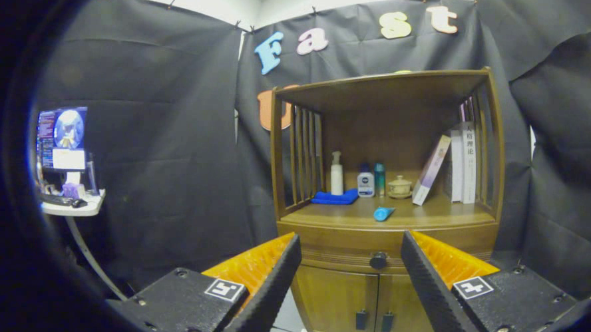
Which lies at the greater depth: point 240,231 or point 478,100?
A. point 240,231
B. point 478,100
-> A
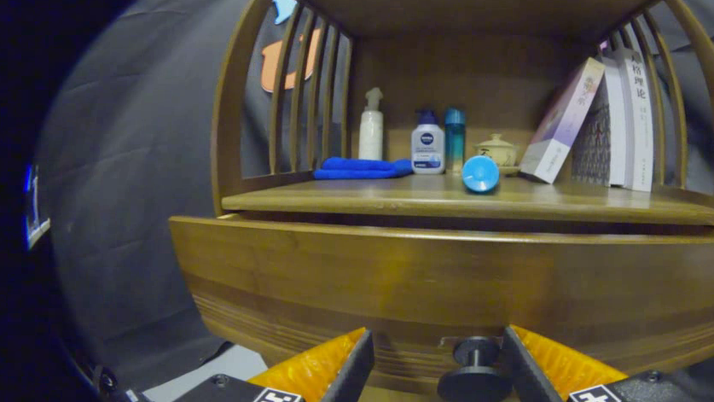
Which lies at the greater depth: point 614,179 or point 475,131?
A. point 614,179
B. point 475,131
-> B
